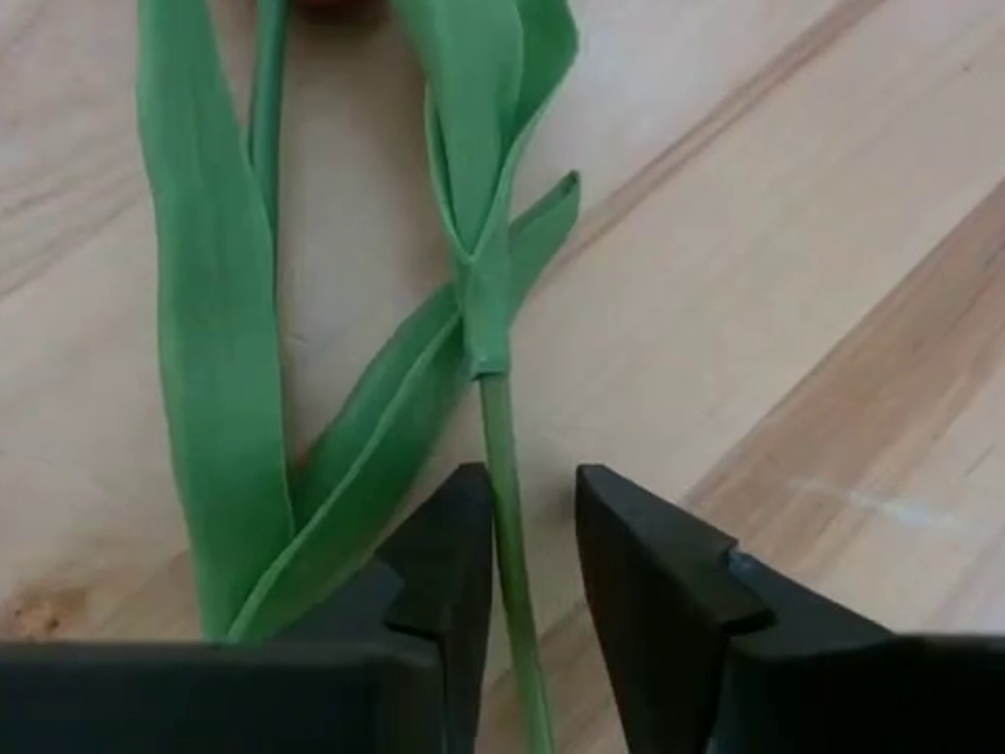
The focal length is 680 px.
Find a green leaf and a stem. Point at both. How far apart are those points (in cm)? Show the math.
Green leaf: pixel (214, 237), depth ~ 9.0 cm
Stem: pixel (497, 411), depth ~ 10.0 cm
Difference in the image plane ~ 4.5 cm
Depth difference = 10.0 - 9.0 = 1.0 cm
Distance = sqrt(difference in the image plane**2 + depth difference**2) = sqrt(4.5**2 + 1.0**2) = 4.6 cm
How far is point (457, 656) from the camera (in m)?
0.071
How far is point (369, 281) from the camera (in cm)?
10.9
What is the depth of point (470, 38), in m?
0.095
